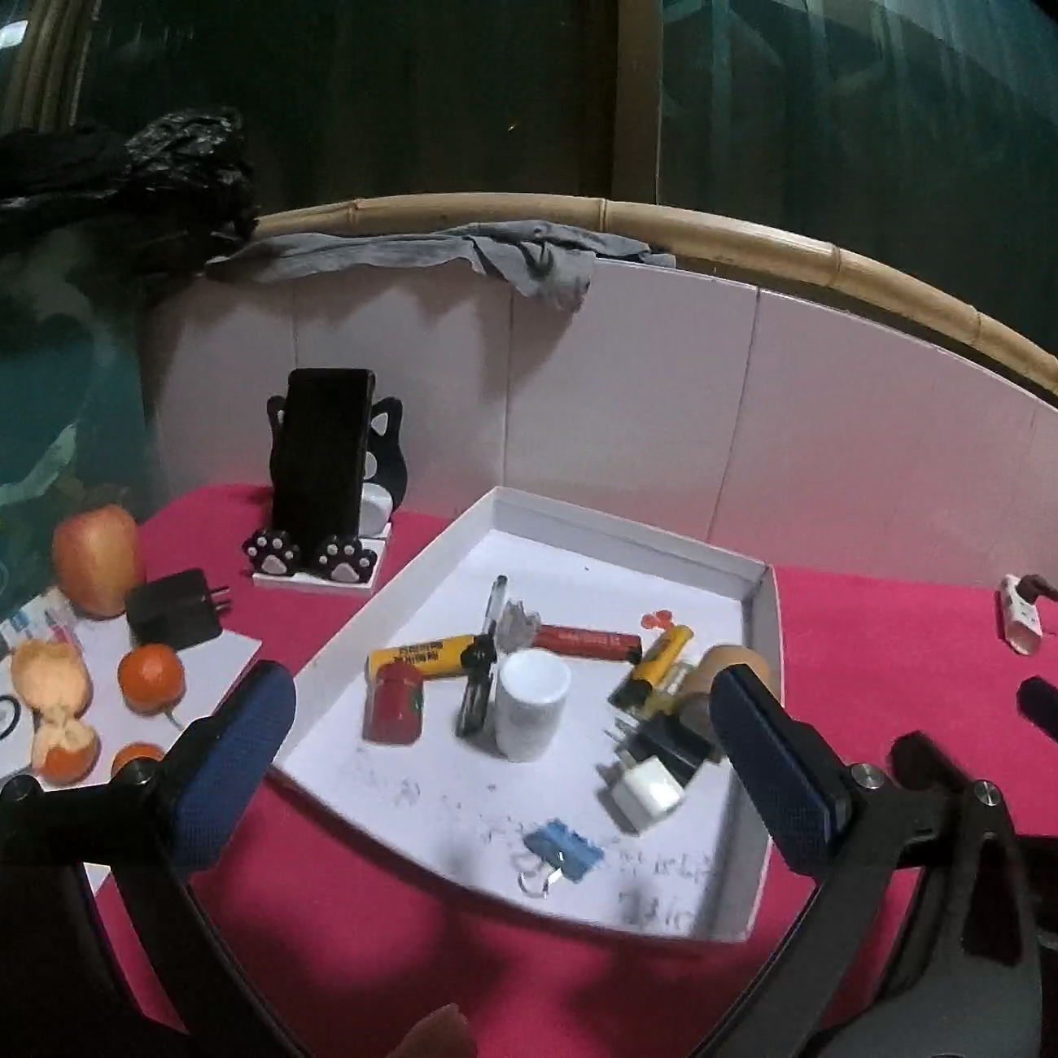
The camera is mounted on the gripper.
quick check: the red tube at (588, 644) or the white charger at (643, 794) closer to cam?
white charger
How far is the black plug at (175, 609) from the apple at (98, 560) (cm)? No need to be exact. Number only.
8
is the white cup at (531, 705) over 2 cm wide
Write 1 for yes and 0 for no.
1
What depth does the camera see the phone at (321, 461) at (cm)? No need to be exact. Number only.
37
